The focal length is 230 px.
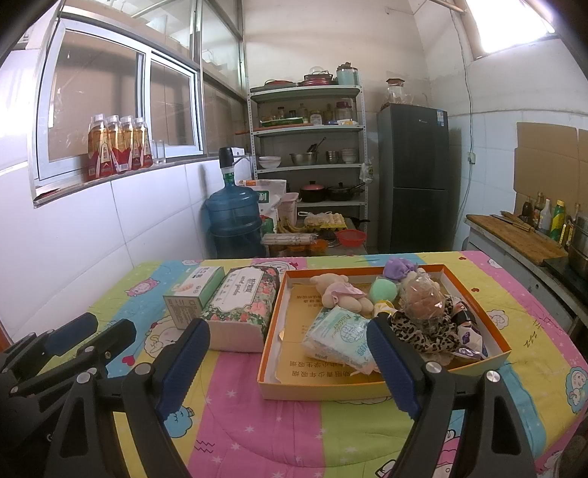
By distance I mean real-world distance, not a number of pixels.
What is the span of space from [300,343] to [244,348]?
7.0cm

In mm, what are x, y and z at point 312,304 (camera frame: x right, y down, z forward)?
(28, 101, 351)

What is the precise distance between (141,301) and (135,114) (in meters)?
0.74

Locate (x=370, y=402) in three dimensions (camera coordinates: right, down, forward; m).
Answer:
(0.078, 0.162, 0.180)

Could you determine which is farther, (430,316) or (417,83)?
(417,83)

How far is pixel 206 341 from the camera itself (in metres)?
0.10

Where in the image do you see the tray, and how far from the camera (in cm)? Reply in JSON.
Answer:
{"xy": [294, 345], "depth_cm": 26.9}

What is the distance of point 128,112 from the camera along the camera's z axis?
609mm

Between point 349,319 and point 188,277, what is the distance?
24.7cm

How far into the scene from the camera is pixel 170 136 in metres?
0.94

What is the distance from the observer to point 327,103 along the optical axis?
202.1cm

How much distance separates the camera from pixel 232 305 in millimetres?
269

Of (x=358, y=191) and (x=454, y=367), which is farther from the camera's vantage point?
(x=358, y=191)

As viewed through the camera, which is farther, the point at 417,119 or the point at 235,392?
the point at 417,119

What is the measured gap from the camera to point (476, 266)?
0.40 m

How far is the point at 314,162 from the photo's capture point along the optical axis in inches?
81.72

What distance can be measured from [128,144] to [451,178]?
236.2 cm

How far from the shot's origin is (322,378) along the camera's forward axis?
0.716ft
